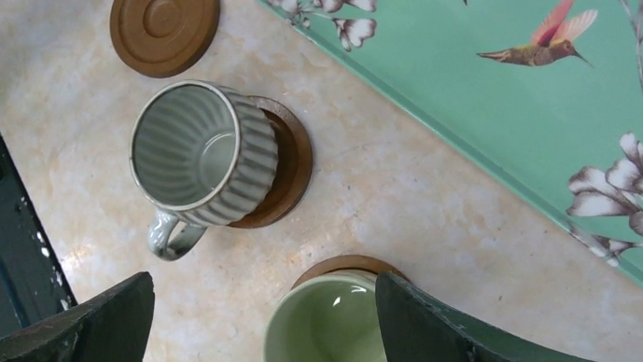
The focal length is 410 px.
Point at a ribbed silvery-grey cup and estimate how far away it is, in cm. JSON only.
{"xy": [204, 148], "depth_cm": 33.6}
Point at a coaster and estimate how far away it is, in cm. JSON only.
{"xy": [163, 30], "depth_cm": 36.6}
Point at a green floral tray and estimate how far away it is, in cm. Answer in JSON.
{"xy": [532, 78], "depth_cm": 27.3}
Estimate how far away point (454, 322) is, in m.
0.097
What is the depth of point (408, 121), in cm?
30.3
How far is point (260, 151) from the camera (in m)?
0.270
